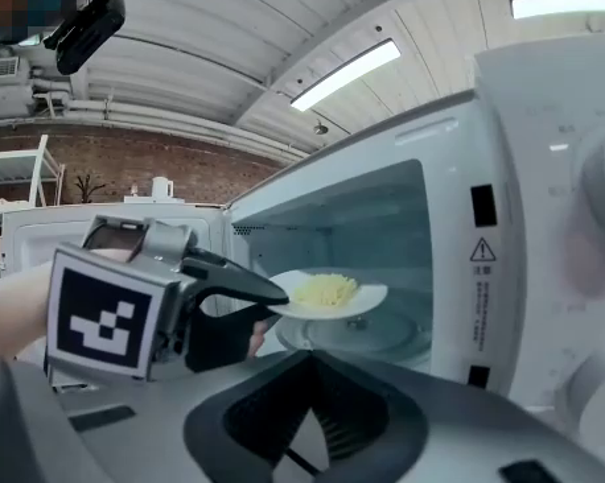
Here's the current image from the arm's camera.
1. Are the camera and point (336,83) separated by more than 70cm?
Yes.
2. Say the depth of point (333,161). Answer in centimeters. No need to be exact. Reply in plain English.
Point (333,161) sits 14cm from the camera.
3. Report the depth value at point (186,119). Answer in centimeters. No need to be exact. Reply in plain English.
From where the picture was taken, point (186,119) is about 178cm away.
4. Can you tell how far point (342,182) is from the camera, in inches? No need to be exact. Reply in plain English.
From the lens, point (342,182) is about 5in away.
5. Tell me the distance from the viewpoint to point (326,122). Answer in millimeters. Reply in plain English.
Measured from the camera, point (326,122) is 2595mm away.
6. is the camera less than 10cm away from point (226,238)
No.
